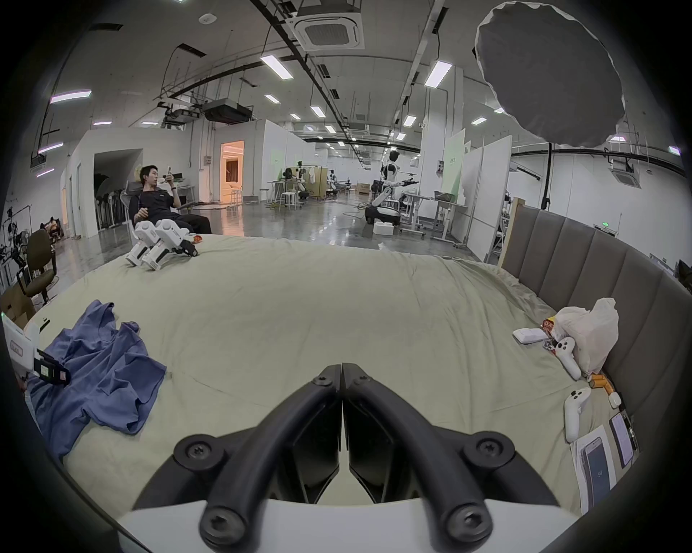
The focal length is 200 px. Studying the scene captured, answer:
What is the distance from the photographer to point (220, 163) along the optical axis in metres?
5.435

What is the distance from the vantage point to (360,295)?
54.7 cm

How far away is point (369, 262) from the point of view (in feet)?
2.522

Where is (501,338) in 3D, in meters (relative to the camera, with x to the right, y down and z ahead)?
(0.378, 0.151, 0.394)

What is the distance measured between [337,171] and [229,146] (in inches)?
157.16

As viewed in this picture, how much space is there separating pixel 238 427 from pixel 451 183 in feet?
13.231

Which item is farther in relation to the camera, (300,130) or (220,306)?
(300,130)

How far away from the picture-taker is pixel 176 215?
132.2 cm

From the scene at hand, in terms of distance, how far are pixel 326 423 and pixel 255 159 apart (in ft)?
23.851

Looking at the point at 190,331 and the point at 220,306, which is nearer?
the point at 190,331

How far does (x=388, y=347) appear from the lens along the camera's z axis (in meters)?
0.373

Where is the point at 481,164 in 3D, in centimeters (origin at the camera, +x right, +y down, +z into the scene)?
(209.5, -174.8, 242.0)

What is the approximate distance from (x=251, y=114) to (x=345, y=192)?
4.383m

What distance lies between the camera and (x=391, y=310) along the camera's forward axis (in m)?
0.490

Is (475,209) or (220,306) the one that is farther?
(475,209)

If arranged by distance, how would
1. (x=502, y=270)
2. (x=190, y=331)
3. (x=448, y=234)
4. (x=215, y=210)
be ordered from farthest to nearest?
(x=215, y=210) → (x=448, y=234) → (x=502, y=270) → (x=190, y=331)

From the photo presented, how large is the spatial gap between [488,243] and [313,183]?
566.5 cm

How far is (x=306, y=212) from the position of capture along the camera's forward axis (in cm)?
474.9

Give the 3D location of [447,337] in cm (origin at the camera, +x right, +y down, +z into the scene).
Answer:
(22.3, 13.3, 40.5)

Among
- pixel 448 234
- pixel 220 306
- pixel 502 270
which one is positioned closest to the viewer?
pixel 220 306

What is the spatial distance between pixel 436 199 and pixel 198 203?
22.652 ft

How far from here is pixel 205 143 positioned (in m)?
4.889

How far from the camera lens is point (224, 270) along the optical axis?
599mm
